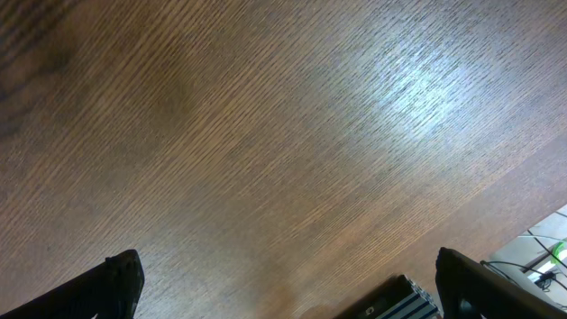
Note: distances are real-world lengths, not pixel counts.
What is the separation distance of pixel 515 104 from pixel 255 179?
0.643 ft

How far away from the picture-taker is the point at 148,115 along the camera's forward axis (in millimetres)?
171

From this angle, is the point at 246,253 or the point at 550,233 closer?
the point at 246,253

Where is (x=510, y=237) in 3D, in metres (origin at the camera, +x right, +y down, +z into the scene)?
(0.228, 0.078, 0.291)

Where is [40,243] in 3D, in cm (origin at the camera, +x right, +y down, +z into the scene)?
(-17.0, 5.9, 20.2)

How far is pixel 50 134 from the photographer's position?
16.7cm

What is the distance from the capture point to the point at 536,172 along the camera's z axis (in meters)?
0.25

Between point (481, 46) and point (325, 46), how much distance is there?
0.10 m

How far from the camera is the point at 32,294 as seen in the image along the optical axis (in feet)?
0.73

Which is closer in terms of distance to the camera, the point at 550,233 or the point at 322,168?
the point at 322,168

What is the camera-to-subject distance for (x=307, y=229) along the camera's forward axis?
237 mm

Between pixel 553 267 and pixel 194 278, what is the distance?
4.508 ft

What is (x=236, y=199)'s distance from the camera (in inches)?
8.32

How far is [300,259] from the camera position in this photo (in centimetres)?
25.5

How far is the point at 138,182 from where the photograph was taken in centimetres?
19.1

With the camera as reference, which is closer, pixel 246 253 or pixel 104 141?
pixel 104 141

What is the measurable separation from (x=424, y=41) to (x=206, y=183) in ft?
0.55

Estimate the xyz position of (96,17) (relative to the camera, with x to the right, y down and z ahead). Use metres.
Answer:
(-0.093, -0.071, 0.143)

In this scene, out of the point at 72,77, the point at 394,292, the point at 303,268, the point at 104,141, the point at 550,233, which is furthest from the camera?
the point at 550,233

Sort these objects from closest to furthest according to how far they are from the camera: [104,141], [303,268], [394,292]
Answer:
[104,141] → [303,268] → [394,292]

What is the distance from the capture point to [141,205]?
0.658ft

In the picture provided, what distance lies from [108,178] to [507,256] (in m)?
1.29
